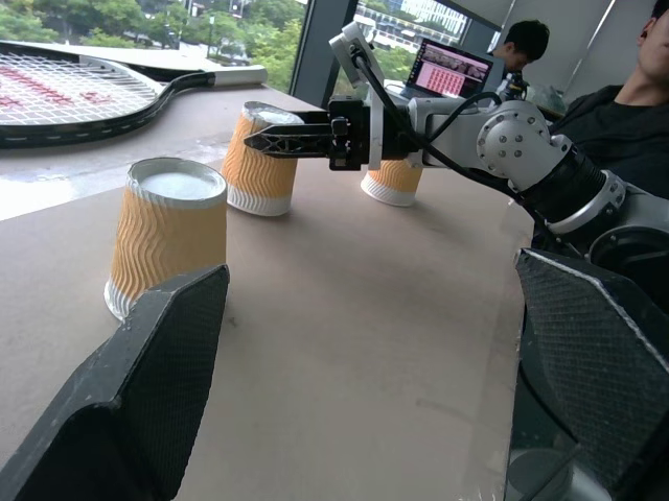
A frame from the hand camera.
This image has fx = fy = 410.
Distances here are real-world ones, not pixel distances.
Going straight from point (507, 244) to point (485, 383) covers 25.4 centimeters.
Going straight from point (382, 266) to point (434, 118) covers 13.2 centimeters.
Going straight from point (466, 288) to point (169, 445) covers 34.0 centimeters.
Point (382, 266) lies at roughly 37.1 centimeters from the camera.
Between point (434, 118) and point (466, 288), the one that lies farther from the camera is point (466, 288).
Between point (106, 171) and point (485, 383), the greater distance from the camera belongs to point (106, 171).
